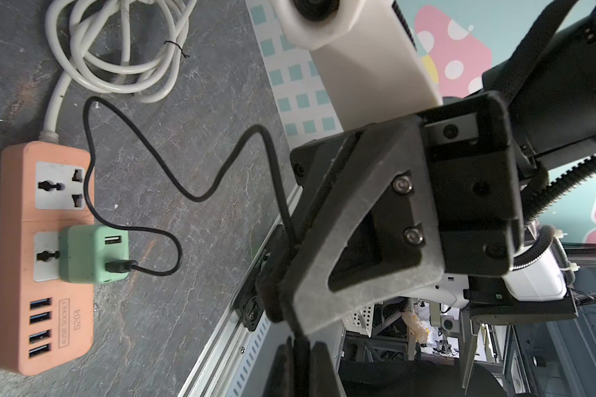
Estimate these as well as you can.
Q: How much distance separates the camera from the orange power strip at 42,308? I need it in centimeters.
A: 21.1 cm
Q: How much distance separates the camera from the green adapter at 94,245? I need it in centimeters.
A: 20.6 cm
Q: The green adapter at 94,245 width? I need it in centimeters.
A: 5.2 cm
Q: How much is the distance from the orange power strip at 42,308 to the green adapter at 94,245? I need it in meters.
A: 0.060 m
